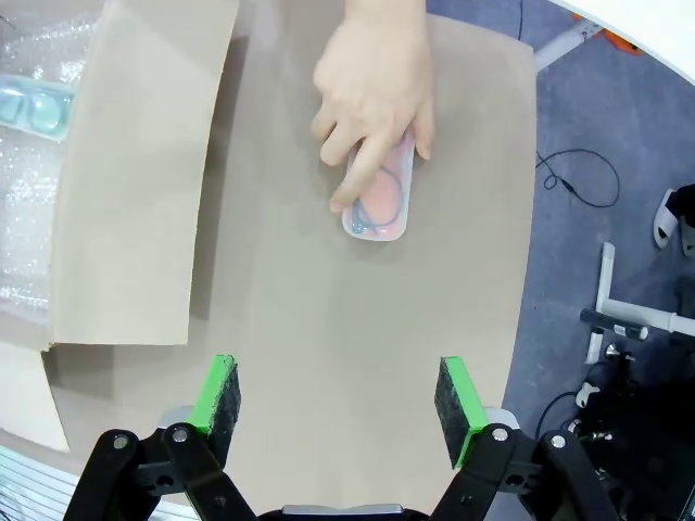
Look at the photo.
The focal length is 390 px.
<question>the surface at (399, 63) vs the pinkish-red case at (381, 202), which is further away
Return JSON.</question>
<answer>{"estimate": "pinkish-red case at (381, 202)"}</answer>
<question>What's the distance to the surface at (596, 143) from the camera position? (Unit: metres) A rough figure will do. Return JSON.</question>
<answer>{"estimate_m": 1.29}</answer>
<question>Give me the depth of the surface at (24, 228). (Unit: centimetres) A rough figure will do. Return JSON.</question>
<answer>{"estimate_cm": 34}</answer>
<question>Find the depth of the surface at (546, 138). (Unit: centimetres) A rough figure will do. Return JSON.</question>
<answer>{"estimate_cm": 127}</answer>
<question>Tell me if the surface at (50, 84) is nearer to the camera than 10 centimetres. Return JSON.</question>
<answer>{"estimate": false}</answer>
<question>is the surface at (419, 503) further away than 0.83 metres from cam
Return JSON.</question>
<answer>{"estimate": false}</answer>
